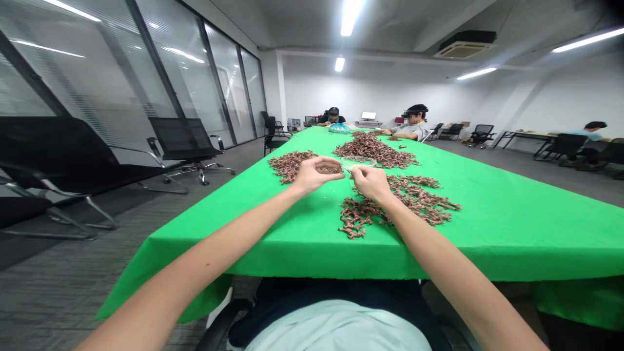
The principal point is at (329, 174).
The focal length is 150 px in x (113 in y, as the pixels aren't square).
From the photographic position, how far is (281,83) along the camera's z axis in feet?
14.074

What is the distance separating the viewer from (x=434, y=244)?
247 millimetres

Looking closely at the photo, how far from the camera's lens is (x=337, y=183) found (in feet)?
1.723

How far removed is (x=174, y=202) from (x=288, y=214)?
1.792 m

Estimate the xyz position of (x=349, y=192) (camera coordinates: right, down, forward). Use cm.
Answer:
(6.2, 7.2, 46.7)

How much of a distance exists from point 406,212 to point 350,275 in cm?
23.3

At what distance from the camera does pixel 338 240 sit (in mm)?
294

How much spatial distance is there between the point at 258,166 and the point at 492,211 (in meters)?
0.757

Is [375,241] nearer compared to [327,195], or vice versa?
[375,241]

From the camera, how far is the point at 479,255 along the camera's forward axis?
30.0 cm

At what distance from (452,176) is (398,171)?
221 millimetres

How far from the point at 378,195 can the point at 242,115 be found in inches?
276.55

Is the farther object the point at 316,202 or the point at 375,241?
the point at 316,202

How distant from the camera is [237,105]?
576.0 centimetres

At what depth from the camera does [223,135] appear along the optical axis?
145.32 inches

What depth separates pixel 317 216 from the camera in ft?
1.137

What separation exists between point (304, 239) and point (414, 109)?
2.227 m

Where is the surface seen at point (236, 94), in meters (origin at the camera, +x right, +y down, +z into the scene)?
(-3.324, -3.854, 5.536)

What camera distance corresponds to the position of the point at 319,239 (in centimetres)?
29.4

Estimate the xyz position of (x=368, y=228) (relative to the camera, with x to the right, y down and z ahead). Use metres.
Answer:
(0.083, 0.151, 0.322)
